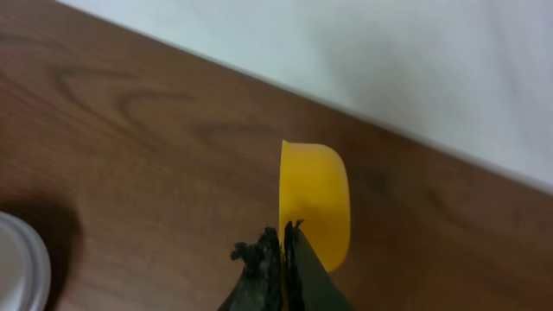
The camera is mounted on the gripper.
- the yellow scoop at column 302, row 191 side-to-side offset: Right: 0.01 m.
